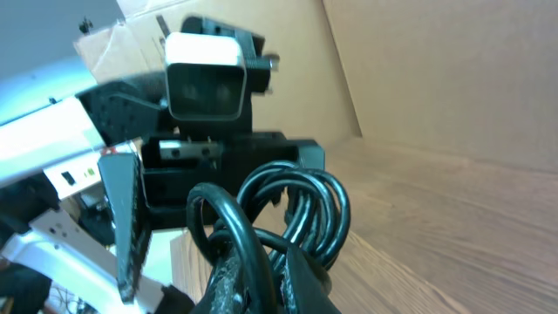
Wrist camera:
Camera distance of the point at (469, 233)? 0.515 metres
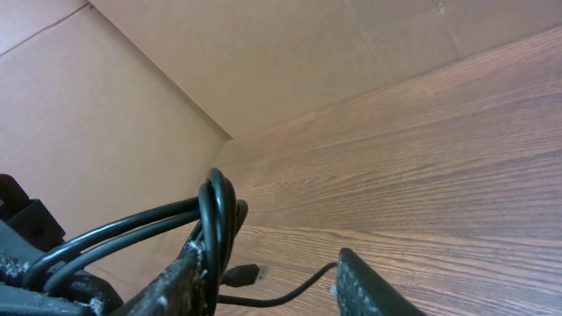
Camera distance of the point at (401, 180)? 0.462 metres
